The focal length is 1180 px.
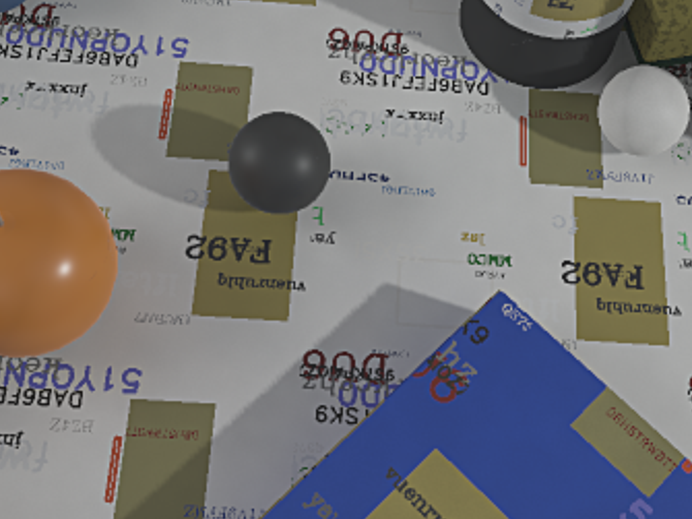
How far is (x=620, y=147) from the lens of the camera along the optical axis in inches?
20.16

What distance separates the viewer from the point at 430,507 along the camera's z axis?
42.8 centimetres

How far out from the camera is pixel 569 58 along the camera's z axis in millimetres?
519

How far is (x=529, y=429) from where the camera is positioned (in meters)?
0.442

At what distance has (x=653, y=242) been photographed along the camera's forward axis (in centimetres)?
50.9

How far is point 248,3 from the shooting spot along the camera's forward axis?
555mm
